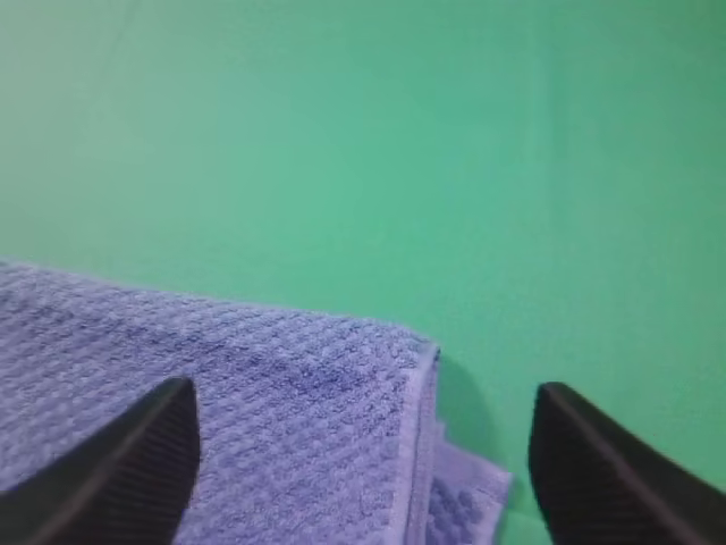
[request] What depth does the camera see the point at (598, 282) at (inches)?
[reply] 10.7
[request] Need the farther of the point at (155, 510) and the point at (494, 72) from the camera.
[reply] point at (494, 72)
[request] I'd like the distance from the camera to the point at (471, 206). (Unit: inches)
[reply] 11.5
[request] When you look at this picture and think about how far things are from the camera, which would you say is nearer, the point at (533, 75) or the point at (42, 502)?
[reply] point at (42, 502)
